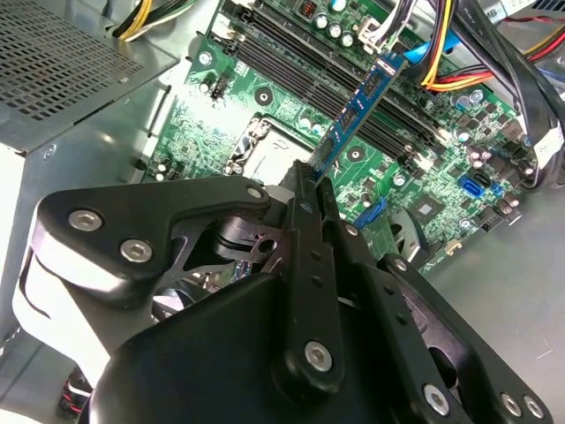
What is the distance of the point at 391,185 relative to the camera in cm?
25.9

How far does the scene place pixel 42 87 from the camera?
0.435 ft

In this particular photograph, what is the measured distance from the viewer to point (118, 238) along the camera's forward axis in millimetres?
73

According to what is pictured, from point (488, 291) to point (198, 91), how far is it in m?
0.243

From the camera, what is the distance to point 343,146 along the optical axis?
0.151m

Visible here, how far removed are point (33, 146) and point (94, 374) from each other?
3.05 inches

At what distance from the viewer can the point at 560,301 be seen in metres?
0.198

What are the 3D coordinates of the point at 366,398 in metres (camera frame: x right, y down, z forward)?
(0.017, 0.038, 0.069)

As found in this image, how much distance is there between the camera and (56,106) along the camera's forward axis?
12.9cm

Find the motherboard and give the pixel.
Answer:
[266,124]

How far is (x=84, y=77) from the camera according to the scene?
0.506ft

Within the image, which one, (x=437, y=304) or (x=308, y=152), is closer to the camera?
(x=437, y=304)

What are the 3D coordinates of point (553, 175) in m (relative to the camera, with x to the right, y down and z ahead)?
(0.139, -0.017, 0.177)

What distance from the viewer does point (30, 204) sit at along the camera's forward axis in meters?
0.124

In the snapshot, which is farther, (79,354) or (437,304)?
(437,304)

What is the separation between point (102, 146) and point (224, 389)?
14.9cm

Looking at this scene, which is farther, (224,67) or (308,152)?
(308,152)

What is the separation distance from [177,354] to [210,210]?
0.045 m
